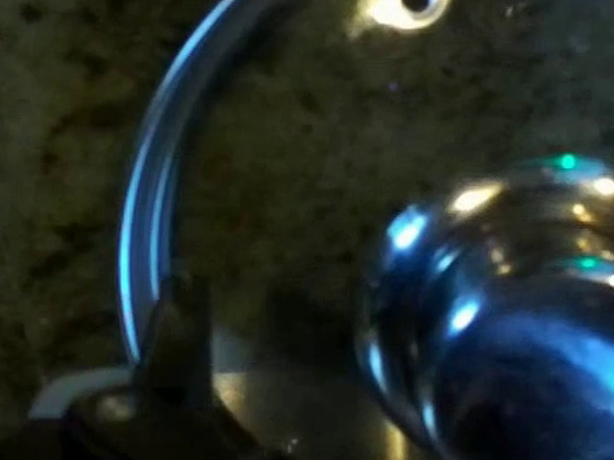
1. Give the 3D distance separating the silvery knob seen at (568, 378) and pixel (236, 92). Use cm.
about 7.8 centimetres
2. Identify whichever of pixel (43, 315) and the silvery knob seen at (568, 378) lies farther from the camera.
pixel (43, 315)
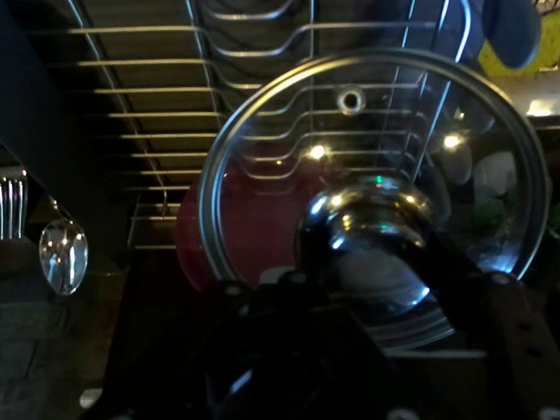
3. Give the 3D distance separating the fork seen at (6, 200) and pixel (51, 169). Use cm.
about 4.2 centimetres
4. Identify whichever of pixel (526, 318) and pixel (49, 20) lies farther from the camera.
pixel (49, 20)
